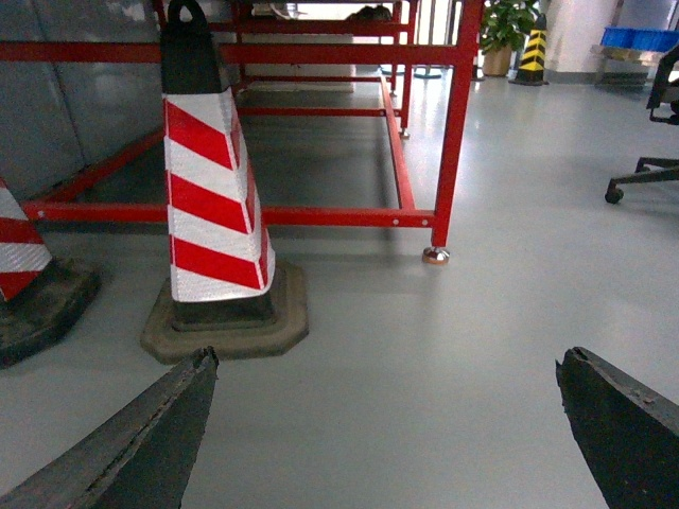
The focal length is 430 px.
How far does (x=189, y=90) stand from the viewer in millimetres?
745

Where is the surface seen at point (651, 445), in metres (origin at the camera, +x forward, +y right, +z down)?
(0.070, 0.051, 0.031)

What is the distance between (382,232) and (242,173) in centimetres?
65.8

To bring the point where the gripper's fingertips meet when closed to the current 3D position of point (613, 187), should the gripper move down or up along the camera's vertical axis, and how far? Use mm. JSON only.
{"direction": "up", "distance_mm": 315}

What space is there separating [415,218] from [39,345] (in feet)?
3.105

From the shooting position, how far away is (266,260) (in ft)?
3.166

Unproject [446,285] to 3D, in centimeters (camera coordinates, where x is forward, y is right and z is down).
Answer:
(114.8, 26.8, 6.4)

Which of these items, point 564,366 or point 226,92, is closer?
point 564,366

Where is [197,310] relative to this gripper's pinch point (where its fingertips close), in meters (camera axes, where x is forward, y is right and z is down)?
(0.813, -0.332, 0.081)

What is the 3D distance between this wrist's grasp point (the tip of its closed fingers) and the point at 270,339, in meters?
0.845

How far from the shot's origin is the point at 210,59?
0.734m

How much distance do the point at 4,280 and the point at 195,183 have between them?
48.4 centimetres

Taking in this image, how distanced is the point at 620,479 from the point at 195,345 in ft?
2.968

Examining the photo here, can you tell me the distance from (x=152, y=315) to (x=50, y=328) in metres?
0.205

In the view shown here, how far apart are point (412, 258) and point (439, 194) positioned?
219 mm

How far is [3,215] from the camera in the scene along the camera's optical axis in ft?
2.969

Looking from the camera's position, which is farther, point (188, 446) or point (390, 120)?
point (390, 120)

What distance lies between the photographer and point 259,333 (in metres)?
0.928

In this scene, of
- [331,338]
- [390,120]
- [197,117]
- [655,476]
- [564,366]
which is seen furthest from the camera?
[390,120]

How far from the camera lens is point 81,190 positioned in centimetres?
143.0

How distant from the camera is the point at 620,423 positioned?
0.077 meters

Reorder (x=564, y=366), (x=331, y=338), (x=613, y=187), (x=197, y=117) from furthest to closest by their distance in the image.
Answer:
1. (x=613, y=187)
2. (x=331, y=338)
3. (x=197, y=117)
4. (x=564, y=366)

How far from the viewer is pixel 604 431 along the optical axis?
0.268 ft

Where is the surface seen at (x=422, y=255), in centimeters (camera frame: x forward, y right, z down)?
(128.2, 22.8, -2.2)

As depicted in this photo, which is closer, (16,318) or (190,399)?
(190,399)

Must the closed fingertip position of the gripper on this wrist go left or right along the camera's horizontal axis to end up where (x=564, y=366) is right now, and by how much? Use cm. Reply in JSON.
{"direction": "right", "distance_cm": 4.1}

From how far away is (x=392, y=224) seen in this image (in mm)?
1193
